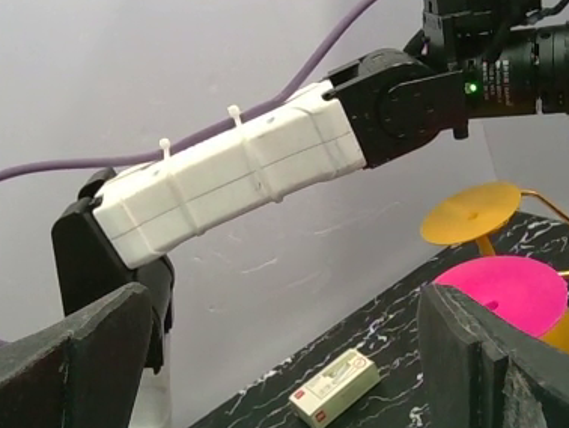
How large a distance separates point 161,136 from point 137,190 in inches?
16.86

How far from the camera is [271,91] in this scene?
2.806ft

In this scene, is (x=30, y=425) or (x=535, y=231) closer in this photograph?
(x=30, y=425)

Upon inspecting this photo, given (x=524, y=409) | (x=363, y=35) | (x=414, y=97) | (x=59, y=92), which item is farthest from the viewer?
(x=363, y=35)

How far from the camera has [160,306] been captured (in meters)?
0.43

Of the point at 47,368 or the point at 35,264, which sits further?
the point at 35,264

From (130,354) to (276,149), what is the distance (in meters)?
0.26

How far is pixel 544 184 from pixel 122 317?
3.194ft

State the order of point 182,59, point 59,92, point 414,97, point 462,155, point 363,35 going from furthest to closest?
1. point 462,155
2. point 363,35
3. point 182,59
4. point 59,92
5. point 414,97

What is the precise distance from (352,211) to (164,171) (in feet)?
1.95

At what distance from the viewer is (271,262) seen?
2.983ft

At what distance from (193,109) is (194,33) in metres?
0.10

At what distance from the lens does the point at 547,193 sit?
978 mm

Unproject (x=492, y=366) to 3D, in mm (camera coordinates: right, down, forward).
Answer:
(33, 24, 91)

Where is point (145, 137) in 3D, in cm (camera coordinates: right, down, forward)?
(-18.4, -10.1, 80.0)

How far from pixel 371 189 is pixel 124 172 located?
1.946ft

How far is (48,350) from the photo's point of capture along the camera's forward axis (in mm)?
96

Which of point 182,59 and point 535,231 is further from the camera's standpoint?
point 535,231

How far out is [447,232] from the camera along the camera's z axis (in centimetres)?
40.6

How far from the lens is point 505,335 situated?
101mm

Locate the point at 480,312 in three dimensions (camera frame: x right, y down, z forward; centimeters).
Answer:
(3.9, 2.0, 11.5)

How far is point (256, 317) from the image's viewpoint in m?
0.92

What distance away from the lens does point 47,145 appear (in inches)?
29.45
